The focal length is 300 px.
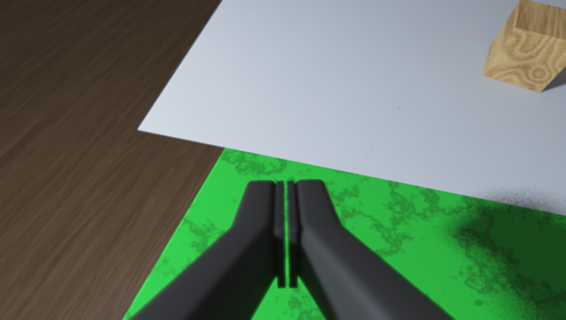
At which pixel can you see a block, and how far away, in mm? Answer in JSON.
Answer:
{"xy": [528, 47], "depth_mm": 205}

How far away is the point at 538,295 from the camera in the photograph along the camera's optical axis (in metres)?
0.15

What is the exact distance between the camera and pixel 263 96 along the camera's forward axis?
22.3 cm

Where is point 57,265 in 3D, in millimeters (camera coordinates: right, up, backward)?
(-594, -276, -792)

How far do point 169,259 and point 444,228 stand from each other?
150 mm

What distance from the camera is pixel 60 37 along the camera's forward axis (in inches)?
52.77

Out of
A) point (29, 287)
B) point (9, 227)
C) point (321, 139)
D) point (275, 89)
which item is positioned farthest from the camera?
point (9, 227)

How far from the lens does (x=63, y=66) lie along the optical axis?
4.037 ft

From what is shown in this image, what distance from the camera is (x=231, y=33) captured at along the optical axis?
0.875ft

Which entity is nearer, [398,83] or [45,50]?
[398,83]

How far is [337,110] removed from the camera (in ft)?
0.71

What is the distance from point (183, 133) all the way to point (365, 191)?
125mm

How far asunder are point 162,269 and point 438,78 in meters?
0.23

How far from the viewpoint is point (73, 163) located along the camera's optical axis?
969mm

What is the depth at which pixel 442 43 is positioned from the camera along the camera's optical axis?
25.7 centimetres

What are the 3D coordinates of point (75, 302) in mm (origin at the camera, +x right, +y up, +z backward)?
(-511, -351, -742)

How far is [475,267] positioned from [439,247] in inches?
0.74

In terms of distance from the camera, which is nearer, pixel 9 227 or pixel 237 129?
pixel 237 129
